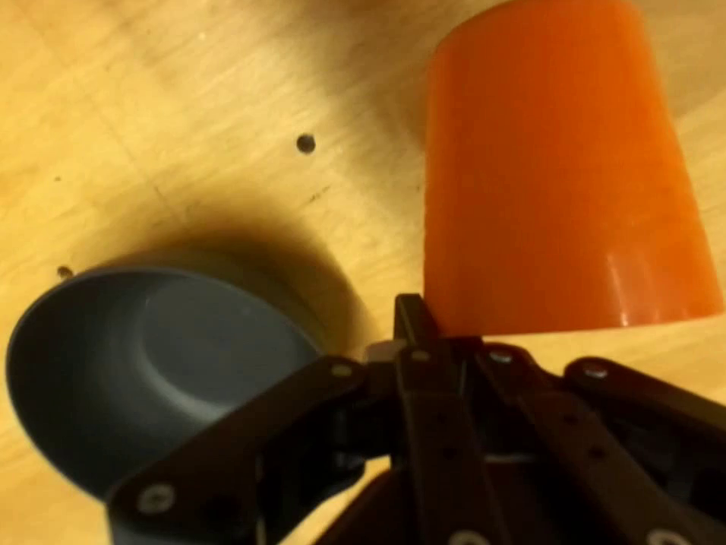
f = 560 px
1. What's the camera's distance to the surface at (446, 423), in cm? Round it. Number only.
10
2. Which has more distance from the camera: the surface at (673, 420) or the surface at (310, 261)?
surface at (310, 261)
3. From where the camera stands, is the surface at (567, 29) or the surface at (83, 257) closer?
surface at (567, 29)
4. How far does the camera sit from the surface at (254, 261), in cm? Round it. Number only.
30
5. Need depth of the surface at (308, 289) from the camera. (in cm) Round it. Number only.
30
